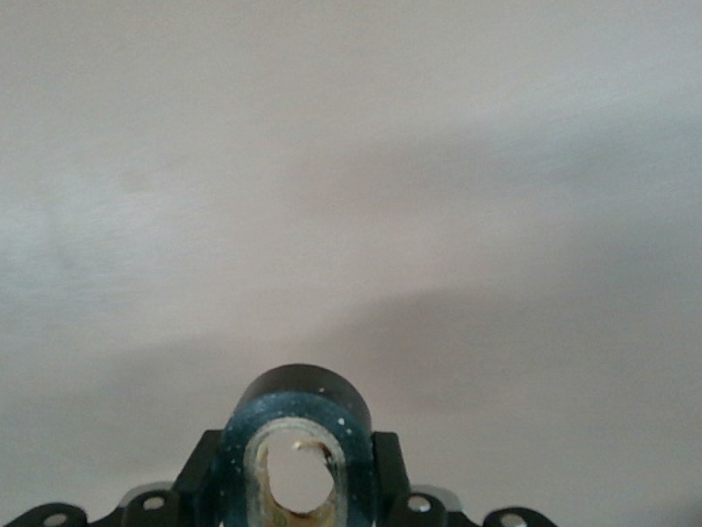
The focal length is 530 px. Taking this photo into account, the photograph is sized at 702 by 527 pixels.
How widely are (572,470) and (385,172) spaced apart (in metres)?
0.171

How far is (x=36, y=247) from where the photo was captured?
0.752 ft

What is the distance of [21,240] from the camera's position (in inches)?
9.00

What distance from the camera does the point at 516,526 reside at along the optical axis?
0.105 metres

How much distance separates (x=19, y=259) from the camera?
0.753 feet

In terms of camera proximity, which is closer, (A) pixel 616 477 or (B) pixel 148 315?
(B) pixel 148 315

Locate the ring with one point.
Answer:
[299,489]

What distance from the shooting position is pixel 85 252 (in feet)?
0.758

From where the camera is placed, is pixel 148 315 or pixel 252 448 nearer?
pixel 252 448

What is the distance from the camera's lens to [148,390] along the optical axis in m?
0.241

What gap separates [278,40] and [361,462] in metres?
0.174

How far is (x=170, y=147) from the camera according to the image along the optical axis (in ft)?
0.746

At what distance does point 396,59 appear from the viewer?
0.228 meters

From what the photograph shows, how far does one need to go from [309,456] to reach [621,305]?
0.163 m

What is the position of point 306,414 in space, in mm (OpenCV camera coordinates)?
(-11, 39, 135)

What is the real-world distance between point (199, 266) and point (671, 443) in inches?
9.54

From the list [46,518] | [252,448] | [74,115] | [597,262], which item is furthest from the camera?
[597,262]

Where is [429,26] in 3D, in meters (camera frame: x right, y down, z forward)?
(0.033, -0.100, 0.227)
